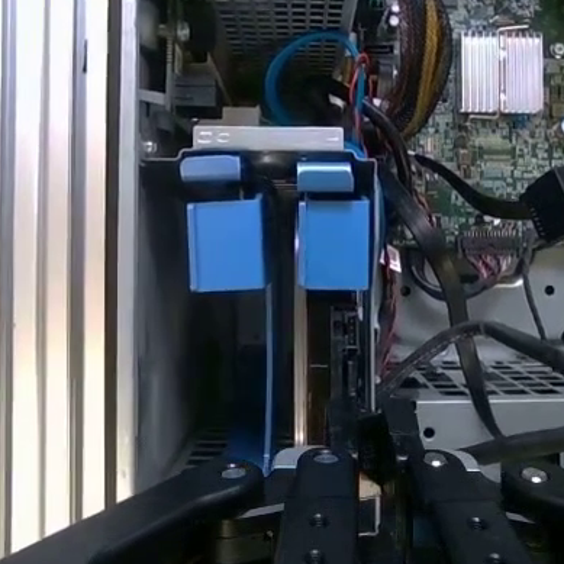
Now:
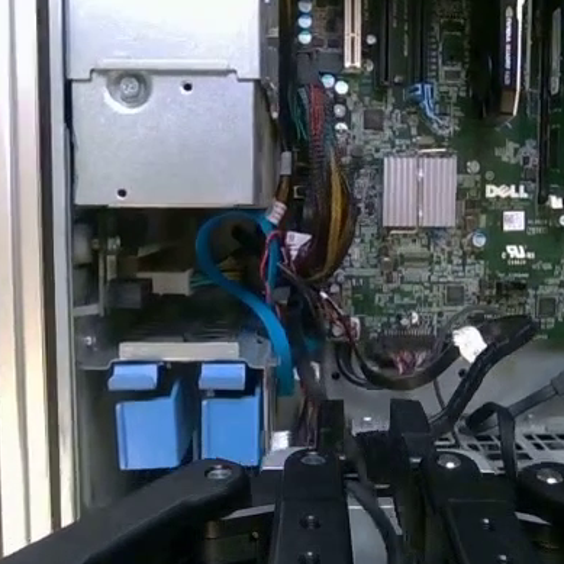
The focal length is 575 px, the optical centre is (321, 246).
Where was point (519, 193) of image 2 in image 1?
out of view
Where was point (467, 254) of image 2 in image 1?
[553, 147]
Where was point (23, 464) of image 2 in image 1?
[39, 402]
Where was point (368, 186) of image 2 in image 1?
hidden
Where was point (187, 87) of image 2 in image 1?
out of view
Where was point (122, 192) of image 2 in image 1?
out of view
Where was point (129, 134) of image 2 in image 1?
out of view
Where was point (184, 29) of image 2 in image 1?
out of view
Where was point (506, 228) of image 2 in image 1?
out of view
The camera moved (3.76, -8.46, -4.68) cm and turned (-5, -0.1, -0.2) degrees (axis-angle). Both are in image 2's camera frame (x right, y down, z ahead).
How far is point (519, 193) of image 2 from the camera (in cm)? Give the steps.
Match in image 1: out of view, so can't triangulate
Depth by eye ≈ 34.8 cm
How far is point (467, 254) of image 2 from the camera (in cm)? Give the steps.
Match in image 1: (553, 147)
Lens distortion: small
Corrected for the turn = (553, 147) rotated by (5, 0.1, 0.2) degrees = (559, 95)
Shift in y = 95 - 254 = -159 px
Pixels from centre = 95 - 246 = -151 px
Depth = (focal length * move down - pixels from centre * move ahead) / shift = (575 * (-8.46) - (-151) * (-4.68)) / (-159) = (-4864.5 - 706.68) / (-159) = -5571.18 / (-159) = 35.0 cm
